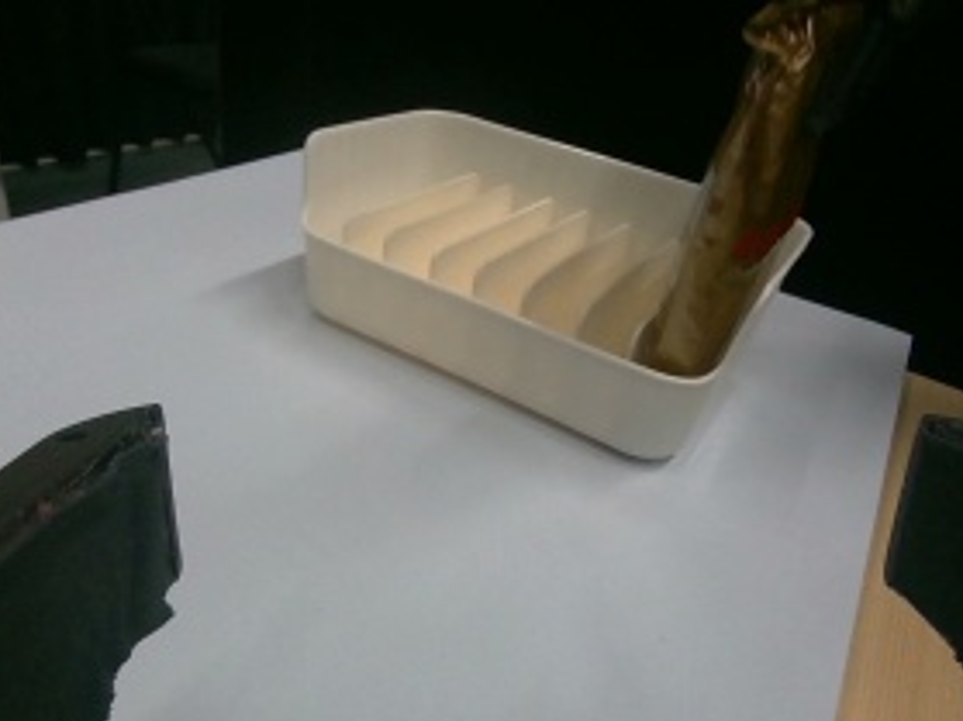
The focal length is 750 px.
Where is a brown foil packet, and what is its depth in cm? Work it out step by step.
Location: (674, 343)
Edges: (710, 170), (801, 201)
Size in the image = √((801 − 710)² + (201 − 170)²) = 96 px
Actual size ≈ 3.7 cm
Depth = focal length × actual size / size in the image = 750 × 3.7 / 96 = 28.9 cm
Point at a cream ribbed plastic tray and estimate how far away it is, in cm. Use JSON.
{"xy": [491, 236], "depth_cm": 38.0}
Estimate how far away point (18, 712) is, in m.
0.06
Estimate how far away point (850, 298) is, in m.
0.71
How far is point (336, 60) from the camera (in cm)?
128.8
